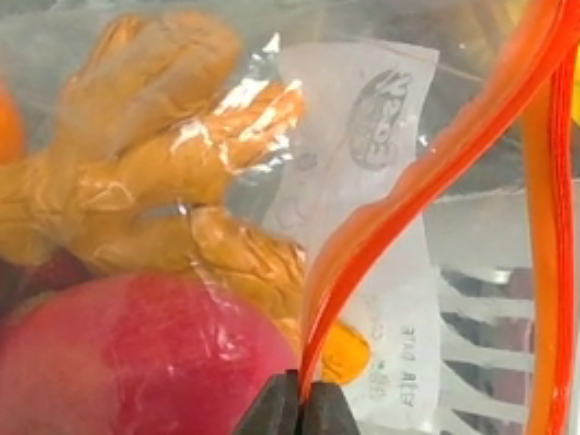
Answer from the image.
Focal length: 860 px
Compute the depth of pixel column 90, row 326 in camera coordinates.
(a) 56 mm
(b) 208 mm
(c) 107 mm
b
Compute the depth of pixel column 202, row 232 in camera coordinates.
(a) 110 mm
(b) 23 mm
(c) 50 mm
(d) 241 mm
d
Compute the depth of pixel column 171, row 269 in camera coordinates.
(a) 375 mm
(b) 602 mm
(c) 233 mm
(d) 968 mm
c
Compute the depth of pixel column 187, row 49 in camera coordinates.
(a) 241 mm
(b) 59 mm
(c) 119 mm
a
